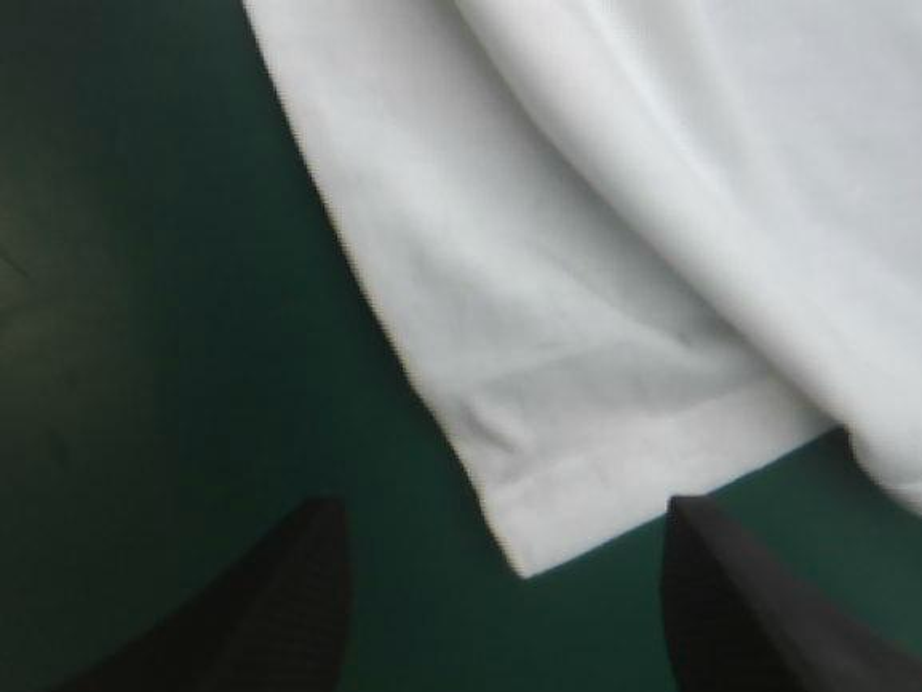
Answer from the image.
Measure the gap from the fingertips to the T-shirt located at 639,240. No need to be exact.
about 3 inches
